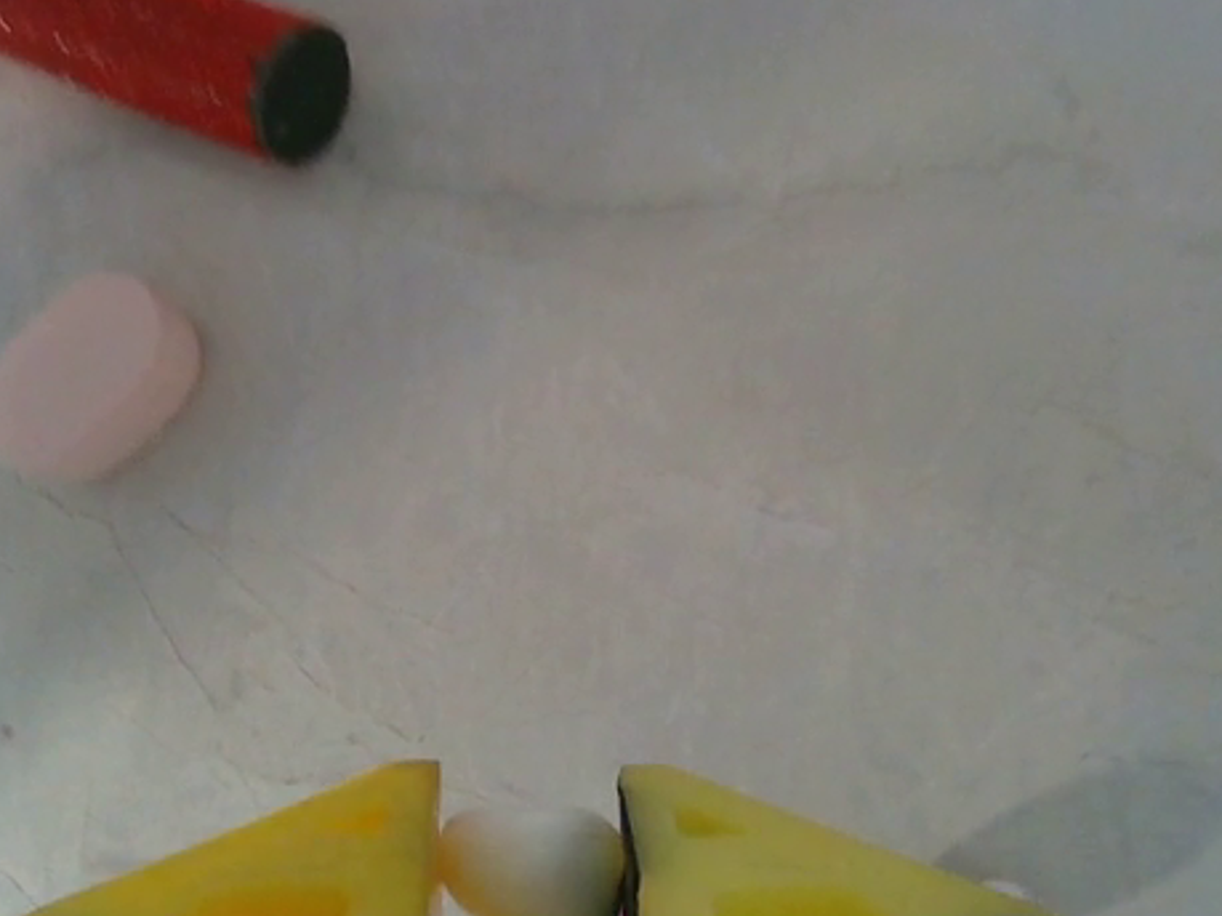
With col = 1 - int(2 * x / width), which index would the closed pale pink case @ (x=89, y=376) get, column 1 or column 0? Column 1
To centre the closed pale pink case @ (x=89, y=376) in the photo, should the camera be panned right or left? Left
